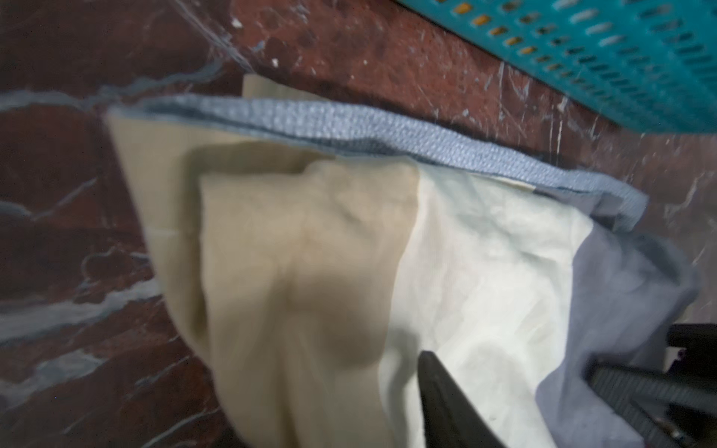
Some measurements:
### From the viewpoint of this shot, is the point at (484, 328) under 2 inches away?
No.

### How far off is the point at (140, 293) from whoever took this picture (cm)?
7.8 centimeters.

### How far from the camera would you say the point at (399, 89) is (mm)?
112 millimeters.

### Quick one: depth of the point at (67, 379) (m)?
0.072 meters.

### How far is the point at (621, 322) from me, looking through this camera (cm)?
15.0 centimeters.

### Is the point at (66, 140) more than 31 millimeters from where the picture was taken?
Yes.

